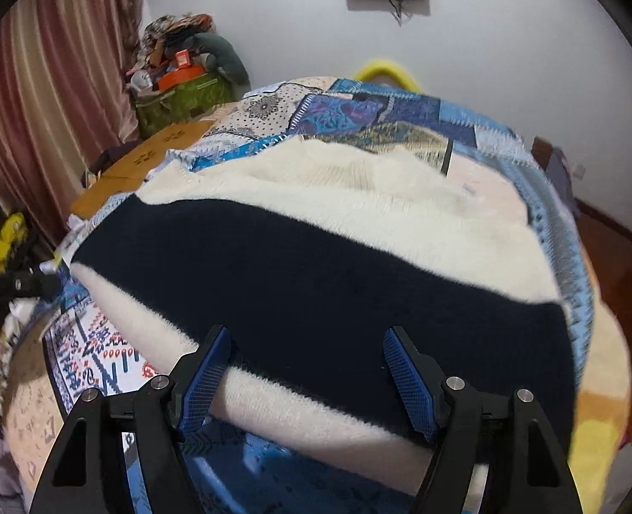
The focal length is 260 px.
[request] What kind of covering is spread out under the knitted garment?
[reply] A patterned patchwork cloth
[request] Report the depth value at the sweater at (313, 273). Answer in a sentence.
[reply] The camera is 140 mm from the sweater at (313, 273).
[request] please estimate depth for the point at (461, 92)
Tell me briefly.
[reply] 998 mm from the camera.
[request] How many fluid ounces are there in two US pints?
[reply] 32 fluid ounces
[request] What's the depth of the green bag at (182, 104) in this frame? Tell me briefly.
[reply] 1156 mm from the camera.
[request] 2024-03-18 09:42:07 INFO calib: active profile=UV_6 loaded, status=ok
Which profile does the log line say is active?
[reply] The active profile is UV_6.
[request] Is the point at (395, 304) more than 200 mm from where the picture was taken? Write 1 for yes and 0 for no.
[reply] 0
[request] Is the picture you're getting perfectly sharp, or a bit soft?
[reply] It's a bit soft, with the fine details looking slightly smeared.
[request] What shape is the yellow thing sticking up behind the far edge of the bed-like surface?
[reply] It's a curved arch.
